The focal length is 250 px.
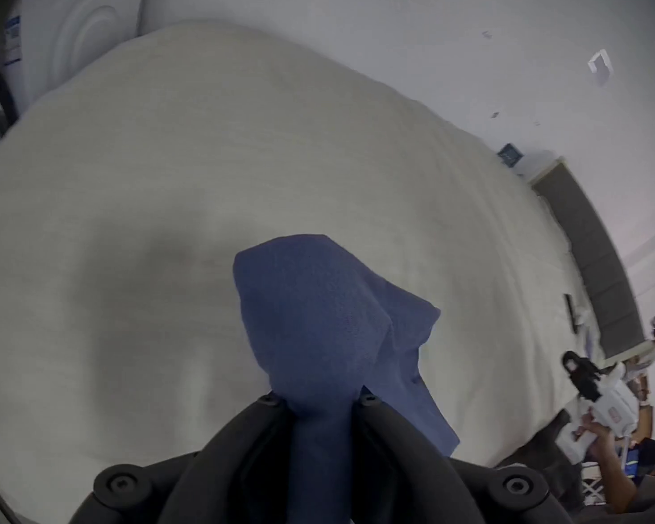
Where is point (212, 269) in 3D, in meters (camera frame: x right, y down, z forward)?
(-0.097, 0.006, 0.201)

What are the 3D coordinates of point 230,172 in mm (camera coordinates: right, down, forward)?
(-107, -101, 258)

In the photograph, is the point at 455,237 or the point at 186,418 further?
the point at 455,237

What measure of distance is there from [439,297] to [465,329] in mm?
63

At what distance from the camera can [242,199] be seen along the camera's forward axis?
248mm

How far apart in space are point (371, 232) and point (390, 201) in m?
0.083

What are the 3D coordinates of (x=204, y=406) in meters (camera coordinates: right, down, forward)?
(-0.088, 0.103, 0.148)

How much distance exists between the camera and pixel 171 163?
0.751ft

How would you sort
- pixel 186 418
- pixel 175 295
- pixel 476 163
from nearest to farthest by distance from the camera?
pixel 186 418 < pixel 175 295 < pixel 476 163

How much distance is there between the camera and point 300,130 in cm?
35.4

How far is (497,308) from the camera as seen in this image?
37.9cm

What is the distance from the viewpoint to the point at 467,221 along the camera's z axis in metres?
0.467

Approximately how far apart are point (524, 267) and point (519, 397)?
0.369 metres

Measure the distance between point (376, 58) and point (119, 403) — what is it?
118.4 cm

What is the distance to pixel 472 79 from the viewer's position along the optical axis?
833mm

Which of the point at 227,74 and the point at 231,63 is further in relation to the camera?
the point at 231,63

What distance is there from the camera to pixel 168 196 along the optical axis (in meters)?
0.211

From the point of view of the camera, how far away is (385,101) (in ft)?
2.101

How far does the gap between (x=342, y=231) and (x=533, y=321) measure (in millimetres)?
511

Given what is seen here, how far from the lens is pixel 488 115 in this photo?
98.5 centimetres

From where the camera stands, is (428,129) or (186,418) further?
(428,129)

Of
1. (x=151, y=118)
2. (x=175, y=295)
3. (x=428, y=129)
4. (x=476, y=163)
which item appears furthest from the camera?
(x=476, y=163)

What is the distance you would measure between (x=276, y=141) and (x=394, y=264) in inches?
8.82
